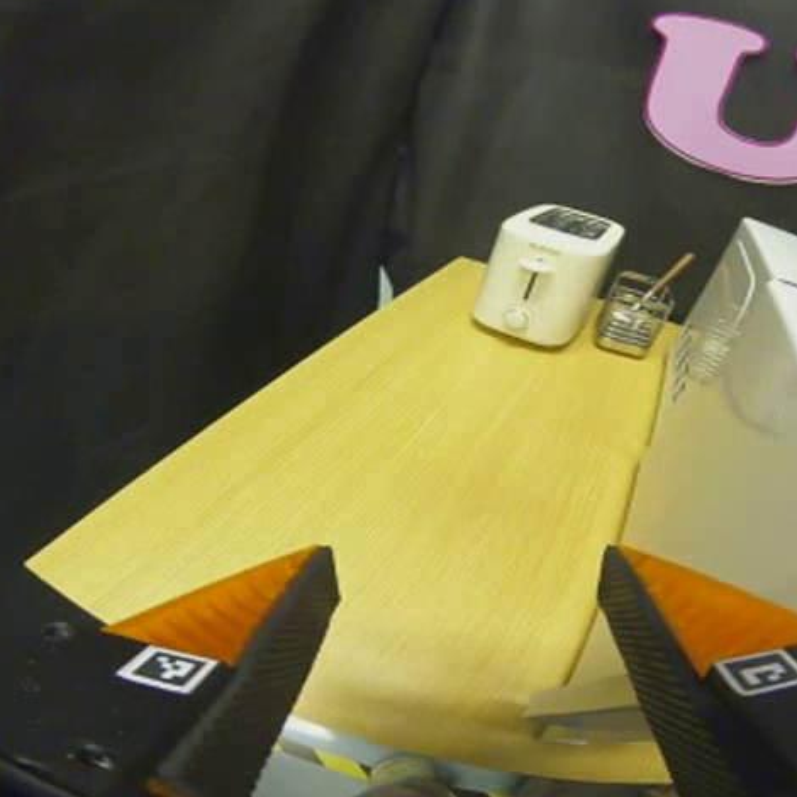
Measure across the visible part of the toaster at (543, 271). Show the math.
Real size ≈ 12.6 cm
Edges: (492, 253), (595, 291)
Apparent size = √((595 - 492)² + (291 - 253)²) = 110 px
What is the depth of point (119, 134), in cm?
38.0
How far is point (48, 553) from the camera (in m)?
0.267
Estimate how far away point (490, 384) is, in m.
0.554
